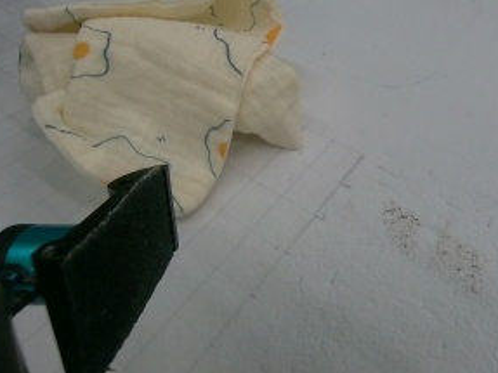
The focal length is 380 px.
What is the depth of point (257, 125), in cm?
19.4
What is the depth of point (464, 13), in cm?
31.3
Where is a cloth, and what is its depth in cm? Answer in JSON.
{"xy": [155, 73], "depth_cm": 18.3}
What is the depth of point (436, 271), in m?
0.16
